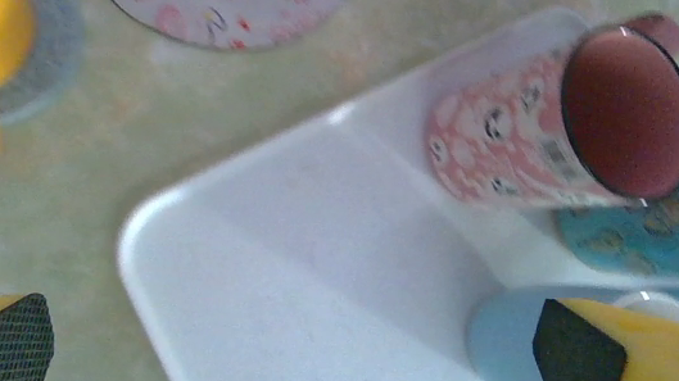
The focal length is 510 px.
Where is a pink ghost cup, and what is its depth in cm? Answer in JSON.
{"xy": [588, 126], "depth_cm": 29.5}
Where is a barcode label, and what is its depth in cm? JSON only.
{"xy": [562, 166], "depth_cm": 23.8}
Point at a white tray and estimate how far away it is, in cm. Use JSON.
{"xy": [306, 280], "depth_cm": 29.9}
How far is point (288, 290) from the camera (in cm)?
29.5
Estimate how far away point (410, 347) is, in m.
0.311
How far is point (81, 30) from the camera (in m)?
0.288
